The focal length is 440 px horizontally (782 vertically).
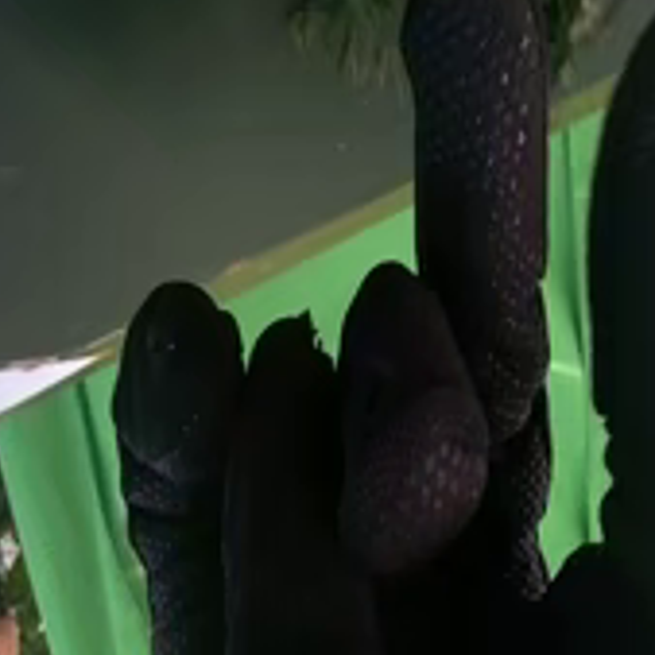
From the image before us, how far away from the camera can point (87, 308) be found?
24.7cm

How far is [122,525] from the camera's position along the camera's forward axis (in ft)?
4.286

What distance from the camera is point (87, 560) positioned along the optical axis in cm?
129.9

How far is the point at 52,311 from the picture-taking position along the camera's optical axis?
231 millimetres

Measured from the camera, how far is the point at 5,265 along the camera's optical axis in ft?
0.560

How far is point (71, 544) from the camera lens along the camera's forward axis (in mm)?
1295

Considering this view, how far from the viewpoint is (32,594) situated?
107.61 inches

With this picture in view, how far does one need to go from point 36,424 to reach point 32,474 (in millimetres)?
79

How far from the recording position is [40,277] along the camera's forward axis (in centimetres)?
19.2

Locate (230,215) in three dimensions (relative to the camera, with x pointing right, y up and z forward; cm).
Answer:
(-4.9, 3.2, 23.2)

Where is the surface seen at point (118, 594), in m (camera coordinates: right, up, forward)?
(-0.600, -0.436, 1.306)

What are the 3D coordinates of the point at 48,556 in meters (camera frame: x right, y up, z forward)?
(-0.779, -0.363, 1.288)

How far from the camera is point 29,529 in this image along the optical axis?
1284mm
